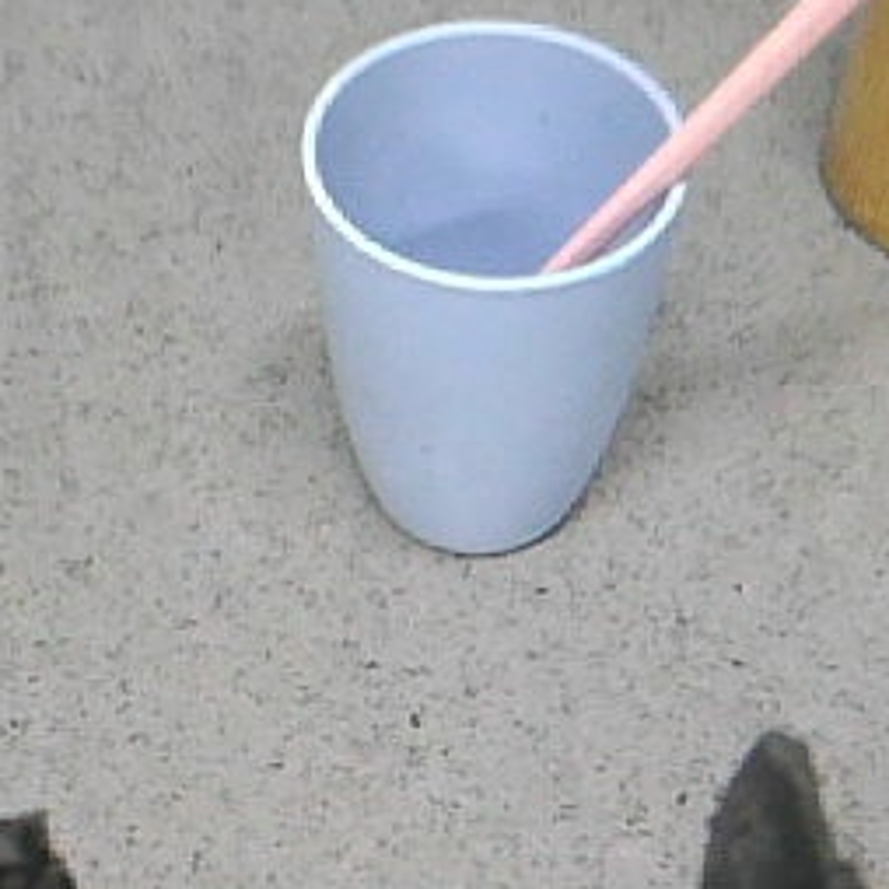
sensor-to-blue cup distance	38.4 cm
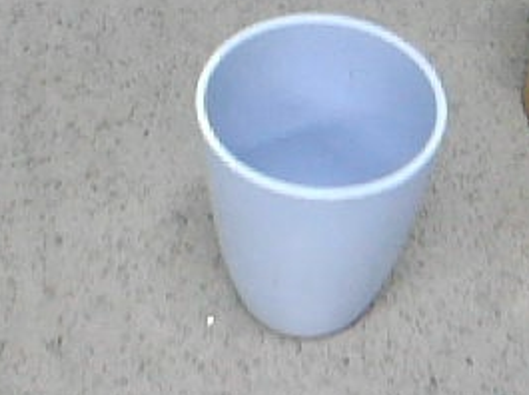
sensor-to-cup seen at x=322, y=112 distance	35.1 cm
